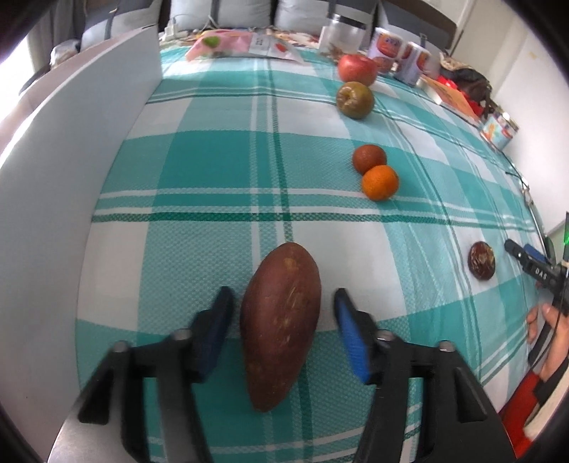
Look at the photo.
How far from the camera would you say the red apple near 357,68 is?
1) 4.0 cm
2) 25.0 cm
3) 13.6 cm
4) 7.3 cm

2

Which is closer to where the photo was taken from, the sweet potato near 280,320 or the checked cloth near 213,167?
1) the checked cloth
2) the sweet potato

2

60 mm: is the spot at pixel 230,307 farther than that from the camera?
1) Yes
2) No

1

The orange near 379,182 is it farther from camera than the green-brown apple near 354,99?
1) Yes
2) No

2

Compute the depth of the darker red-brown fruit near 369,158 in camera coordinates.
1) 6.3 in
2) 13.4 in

1

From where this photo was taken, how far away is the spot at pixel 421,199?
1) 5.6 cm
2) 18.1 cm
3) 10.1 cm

2

